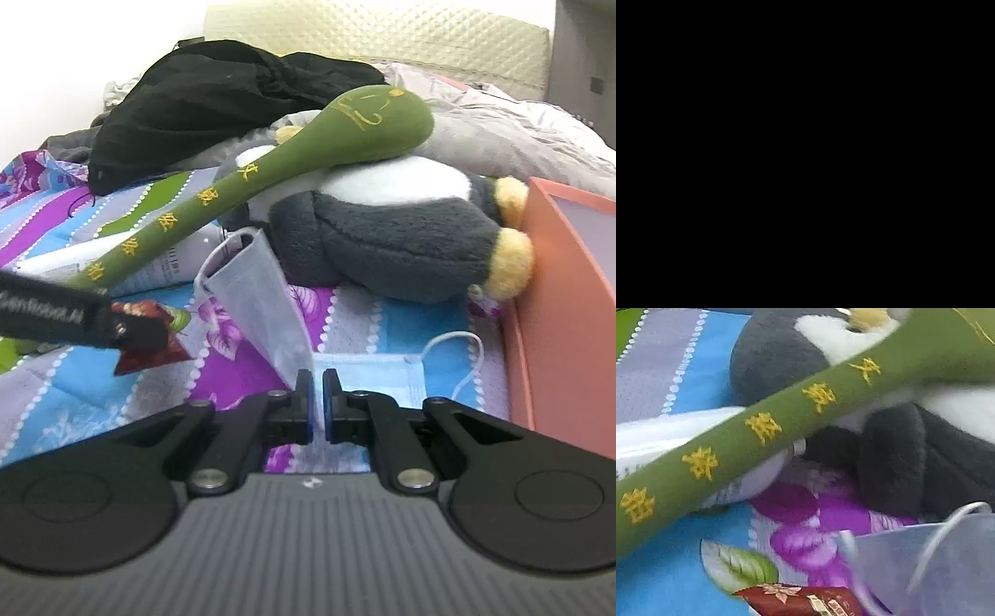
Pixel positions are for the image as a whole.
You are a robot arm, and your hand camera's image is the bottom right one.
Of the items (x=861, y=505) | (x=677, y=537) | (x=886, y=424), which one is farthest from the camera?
(x=861, y=505)

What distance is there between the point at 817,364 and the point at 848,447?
0.062m

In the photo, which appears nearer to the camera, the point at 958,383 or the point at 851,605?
the point at 851,605

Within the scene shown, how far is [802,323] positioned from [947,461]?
0.460 feet

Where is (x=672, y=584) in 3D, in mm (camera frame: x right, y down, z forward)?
(-70, 62, 210)

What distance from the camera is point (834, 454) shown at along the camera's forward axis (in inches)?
11.88

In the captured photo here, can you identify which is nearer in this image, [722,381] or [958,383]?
[958,383]

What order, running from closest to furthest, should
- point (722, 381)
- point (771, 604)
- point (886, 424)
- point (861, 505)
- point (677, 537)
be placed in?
point (771, 604), point (677, 537), point (886, 424), point (861, 505), point (722, 381)

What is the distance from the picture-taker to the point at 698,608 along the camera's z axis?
0.205m

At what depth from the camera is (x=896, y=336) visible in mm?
273

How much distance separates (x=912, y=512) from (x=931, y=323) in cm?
13.6

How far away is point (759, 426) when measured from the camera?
21.6cm

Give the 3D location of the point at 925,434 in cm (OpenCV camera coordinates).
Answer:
(8.0, -2.0, 27.8)

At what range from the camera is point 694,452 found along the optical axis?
202 mm

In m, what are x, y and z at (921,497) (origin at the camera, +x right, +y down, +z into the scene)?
(0.081, 0.024, 0.292)

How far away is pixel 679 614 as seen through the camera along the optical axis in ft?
0.650

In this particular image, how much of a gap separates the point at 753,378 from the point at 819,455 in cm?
7.2

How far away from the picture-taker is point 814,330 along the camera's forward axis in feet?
0.958

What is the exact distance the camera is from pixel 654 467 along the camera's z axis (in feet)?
0.640

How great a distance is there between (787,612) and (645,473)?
0.099 meters

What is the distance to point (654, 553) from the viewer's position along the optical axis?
0.724 ft

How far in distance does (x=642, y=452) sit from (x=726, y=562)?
7.7 centimetres
